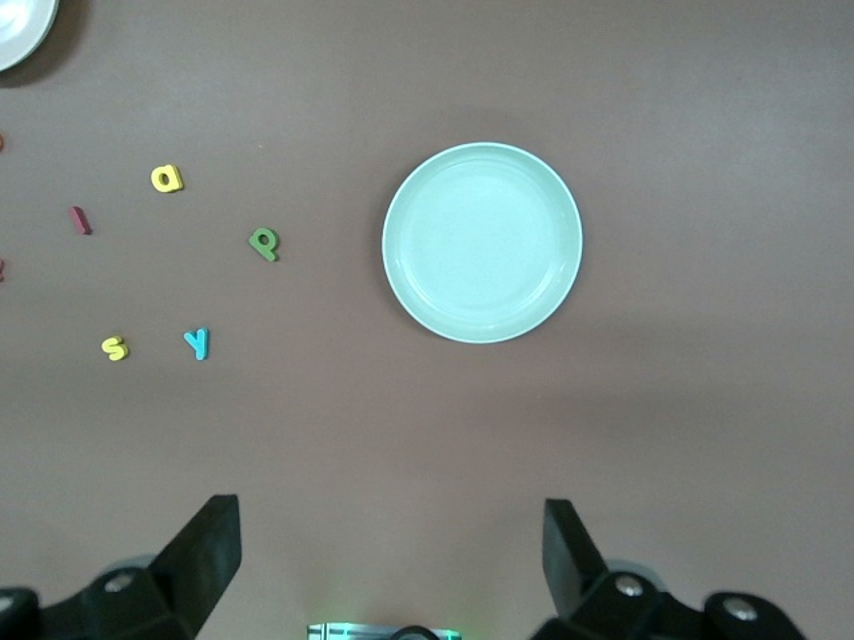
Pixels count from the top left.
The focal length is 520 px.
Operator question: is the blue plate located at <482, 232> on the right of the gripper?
Yes.
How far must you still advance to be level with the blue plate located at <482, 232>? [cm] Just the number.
37.8
